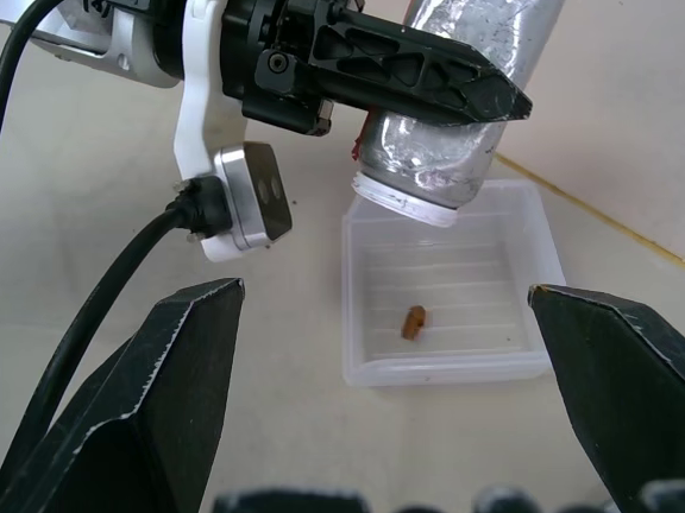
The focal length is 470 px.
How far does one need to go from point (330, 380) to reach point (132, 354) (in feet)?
0.586

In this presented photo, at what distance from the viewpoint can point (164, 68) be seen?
176 millimetres

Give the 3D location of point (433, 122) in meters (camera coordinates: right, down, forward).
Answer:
(0.030, -0.044, 0.153)

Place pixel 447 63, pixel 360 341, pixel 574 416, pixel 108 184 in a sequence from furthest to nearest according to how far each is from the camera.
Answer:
pixel 108 184 → pixel 360 341 → pixel 447 63 → pixel 574 416

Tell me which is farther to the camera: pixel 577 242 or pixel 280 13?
pixel 577 242

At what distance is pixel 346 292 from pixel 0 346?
0.194 meters

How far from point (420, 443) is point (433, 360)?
0.128 feet

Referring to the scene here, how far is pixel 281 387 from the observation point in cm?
23.6

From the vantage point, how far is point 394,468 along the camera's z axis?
21.3 cm

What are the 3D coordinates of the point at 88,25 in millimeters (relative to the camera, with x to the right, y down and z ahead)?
(-92, -84, 168)

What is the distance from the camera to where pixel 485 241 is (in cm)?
27.1

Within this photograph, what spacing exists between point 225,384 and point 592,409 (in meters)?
0.067

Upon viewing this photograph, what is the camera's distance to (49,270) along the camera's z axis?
0.933 feet

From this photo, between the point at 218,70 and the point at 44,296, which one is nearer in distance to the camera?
the point at 218,70

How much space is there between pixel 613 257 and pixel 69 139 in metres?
0.372

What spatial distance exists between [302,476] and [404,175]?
5.74 inches

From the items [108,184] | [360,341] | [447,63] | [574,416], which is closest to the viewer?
[574,416]

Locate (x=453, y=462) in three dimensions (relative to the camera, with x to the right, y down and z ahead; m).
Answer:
(0.050, 0.093, 0.210)

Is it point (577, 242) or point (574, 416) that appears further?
point (577, 242)

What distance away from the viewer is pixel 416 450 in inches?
8.48

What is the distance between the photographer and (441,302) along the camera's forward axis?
0.831 ft

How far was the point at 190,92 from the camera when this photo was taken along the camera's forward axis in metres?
0.151

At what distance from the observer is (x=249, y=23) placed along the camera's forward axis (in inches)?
5.81
